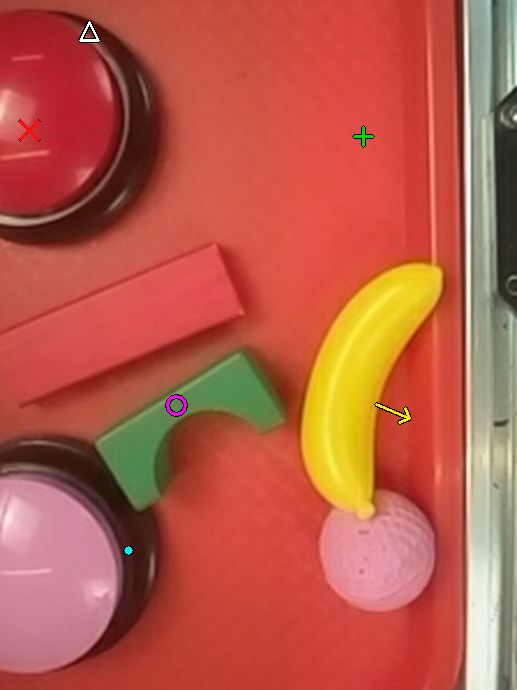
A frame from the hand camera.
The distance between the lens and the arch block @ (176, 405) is twenty-seven centimetres.
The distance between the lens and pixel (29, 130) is twenty-six centimetres.
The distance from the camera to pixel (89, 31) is twenty-seven centimetres.
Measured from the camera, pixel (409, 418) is twenty-nine centimetres away.
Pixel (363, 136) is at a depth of twenty-eight centimetres.
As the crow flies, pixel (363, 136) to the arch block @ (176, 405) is twelve centimetres.
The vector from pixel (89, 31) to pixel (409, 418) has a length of eighteen centimetres.
